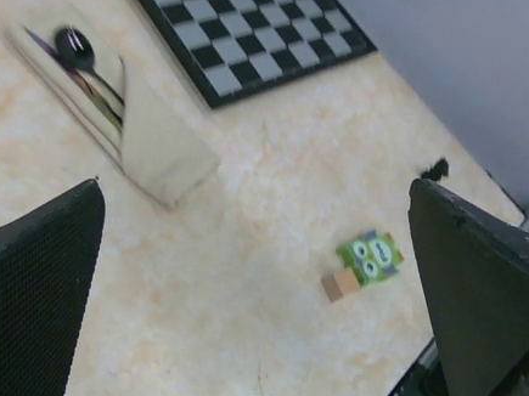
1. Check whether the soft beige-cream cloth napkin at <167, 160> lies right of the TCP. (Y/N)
N
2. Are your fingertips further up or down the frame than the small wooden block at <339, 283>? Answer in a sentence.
The fingertips are further up in the frame.
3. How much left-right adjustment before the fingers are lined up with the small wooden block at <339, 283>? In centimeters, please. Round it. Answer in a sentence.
Seen from the wrist camera, the small wooden block at <339, 283> is offset from the fingertips by 8 centimeters right.
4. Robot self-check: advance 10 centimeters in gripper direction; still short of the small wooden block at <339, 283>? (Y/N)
Y
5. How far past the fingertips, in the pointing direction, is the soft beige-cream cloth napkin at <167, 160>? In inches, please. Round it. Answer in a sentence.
Looking down the gripper's axis, the fingertips are behind the soft beige-cream cloth napkin at <167, 160> by 10 inches.
